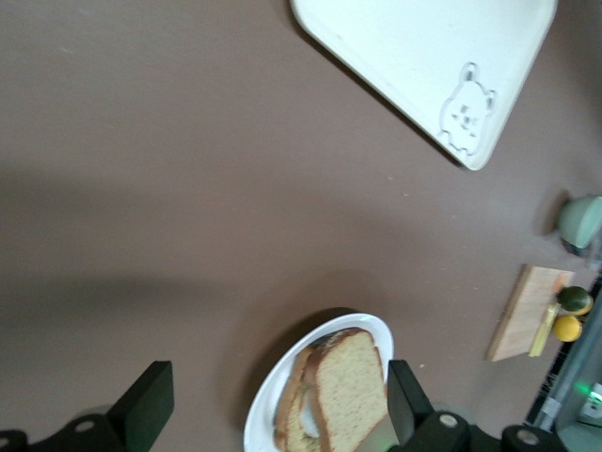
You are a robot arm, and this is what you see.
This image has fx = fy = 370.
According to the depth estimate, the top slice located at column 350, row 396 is 16.7 in from the camera.
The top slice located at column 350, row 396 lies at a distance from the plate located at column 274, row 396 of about 3.5 in.
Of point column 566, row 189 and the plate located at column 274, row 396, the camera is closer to the plate located at column 274, row 396.
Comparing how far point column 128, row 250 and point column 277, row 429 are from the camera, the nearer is point column 128, row 250.
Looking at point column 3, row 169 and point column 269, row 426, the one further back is point column 269, row 426.
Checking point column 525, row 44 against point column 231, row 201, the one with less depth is point column 231, row 201.
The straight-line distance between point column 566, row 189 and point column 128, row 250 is 35.0 in.
